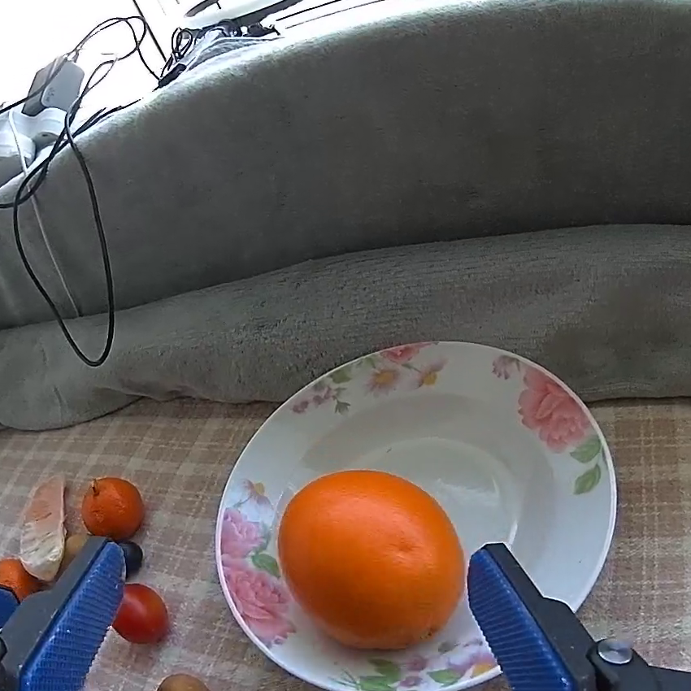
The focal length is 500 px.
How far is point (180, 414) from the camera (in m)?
0.36
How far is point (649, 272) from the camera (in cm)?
18.8
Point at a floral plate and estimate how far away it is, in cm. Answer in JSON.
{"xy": [471, 422], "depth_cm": 24.0}
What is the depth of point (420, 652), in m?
0.17
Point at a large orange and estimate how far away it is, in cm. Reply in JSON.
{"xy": [371, 558], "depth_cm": 16.0}
